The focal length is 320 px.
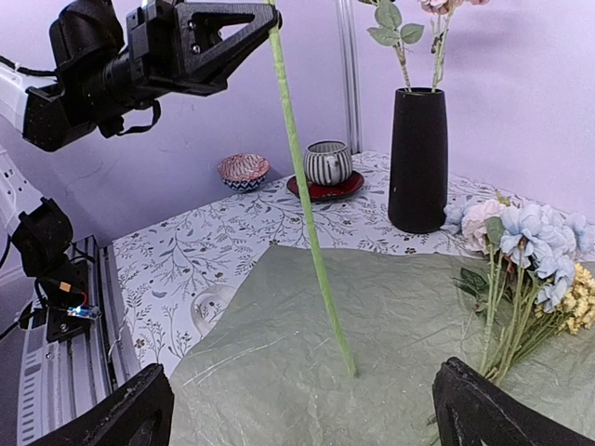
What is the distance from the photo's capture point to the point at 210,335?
309 mm

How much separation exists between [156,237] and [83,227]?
0.198 meters

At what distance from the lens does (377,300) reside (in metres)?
0.349

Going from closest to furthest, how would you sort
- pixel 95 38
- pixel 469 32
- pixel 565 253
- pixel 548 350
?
pixel 95 38, pixel 548 350, pixel 565 253, pixel 469 32

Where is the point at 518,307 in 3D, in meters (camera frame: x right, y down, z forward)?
(0.226, 0.089, 0.264)

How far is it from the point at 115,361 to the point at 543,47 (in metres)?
0.807

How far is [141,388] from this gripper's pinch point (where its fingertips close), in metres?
0.051

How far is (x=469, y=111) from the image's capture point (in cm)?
57.5

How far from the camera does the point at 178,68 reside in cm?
20.1

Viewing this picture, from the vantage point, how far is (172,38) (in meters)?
0.199

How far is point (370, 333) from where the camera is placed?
0.305 m

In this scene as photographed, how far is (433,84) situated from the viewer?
1.321 feet

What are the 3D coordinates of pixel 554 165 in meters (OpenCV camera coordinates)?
(0.483, -0.104, 0.456)

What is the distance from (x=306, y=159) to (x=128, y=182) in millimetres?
378

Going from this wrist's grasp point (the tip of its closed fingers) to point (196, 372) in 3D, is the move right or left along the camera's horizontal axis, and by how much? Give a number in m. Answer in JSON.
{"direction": "left", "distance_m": 0.096}

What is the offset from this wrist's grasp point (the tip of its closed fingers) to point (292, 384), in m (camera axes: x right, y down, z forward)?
(-0.007, 0.091, 0.161)

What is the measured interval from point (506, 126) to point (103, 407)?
2.268ft

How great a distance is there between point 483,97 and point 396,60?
0.245 meters

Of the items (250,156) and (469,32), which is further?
(250,156)

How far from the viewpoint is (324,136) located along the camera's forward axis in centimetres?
84.8

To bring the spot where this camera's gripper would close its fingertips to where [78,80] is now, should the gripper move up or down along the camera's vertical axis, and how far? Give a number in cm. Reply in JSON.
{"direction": "up", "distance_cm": 19.0}

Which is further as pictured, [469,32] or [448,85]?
[448,85]

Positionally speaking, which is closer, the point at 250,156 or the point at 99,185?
the point at 99,185

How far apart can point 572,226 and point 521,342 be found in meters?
0.209

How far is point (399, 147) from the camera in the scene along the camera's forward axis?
425 millimetres

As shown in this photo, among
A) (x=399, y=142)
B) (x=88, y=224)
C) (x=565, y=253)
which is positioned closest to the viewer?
(x=565, y=253)

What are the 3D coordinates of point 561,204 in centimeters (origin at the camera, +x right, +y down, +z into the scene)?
(50.8, -3.1, 46.7)
